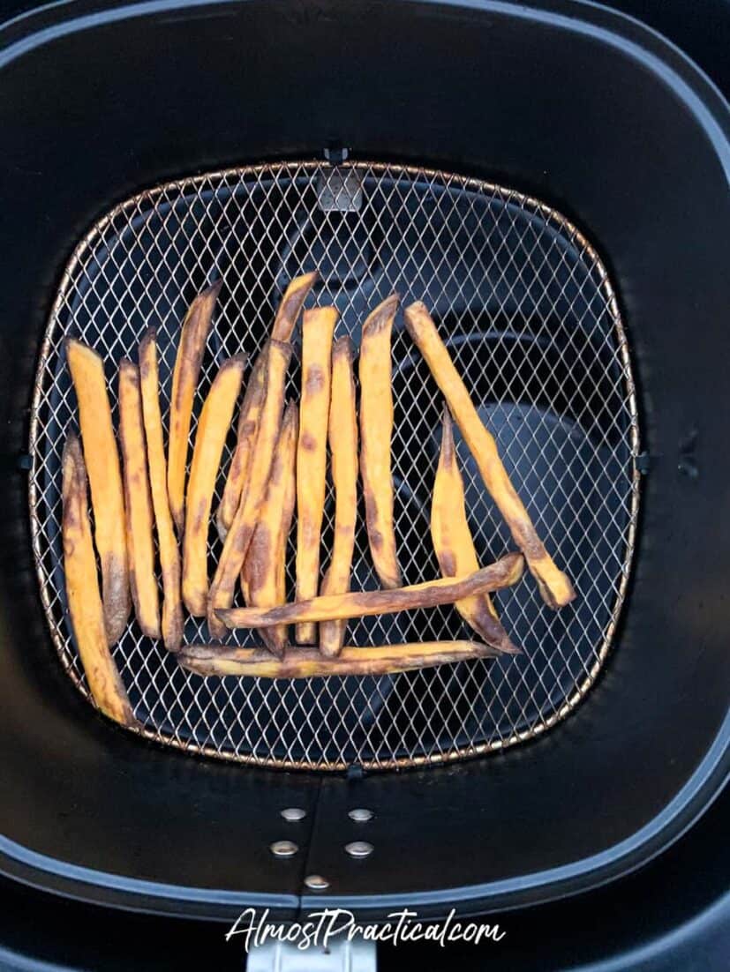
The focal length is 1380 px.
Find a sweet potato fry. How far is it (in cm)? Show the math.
Pixel: (313, 450)
Edges: (304, 642), (319, 307)
Span in pixels = √((319 - 304)² + (642 - 307)²) = 335 px
True span ≈ 10.6 cm
Depth = focal length · true span / span in pixels = 1380 · 10.6 / 335 = 43.7 cm
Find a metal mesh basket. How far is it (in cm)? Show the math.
Pixel: (507, 367)
Edges: (274, 168), (487, 751)
Span in pixels = √((487 - 274)² + (751 - 168)²) = 621 px
True span ≈ 21.8 cm
Depth = focal length · true span / span in pixels = 1380 · 21.8 / 621 = 48.4 cm
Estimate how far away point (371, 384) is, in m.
0.439
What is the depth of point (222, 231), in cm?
48.7
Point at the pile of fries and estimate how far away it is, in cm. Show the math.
Pixel: (273, 503)
Edges: (66, 503), (525, 511)
Span in pixels = √((525 - 66)² + (511 - 503)²) = 459 px
True span ≈ 14.6 cm
Depth = focal length · true span / span in pixels = 1380 · 14.6 / 459 = 43.9 cm
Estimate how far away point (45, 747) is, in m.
0.437
